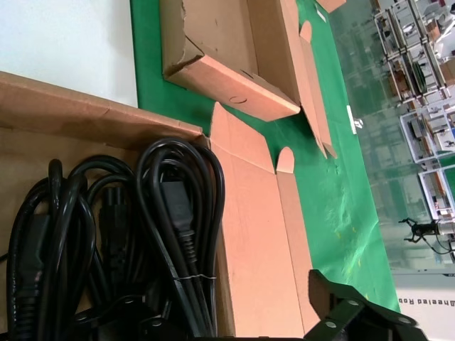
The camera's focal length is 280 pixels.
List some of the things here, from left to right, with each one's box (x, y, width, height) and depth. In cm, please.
open cardboard box: [0, 72, 318, 265], 27.0 cm
white board: [0, 0, 137, 107], 22.7 cm
coiled black power cable: [7, 138, 218, 203], 18.8 cm
open cardboard box: [160, 0, 176, 157], 40.8 cm
metal shelving rack: [373, 0, 78, 105], 436.1 cm

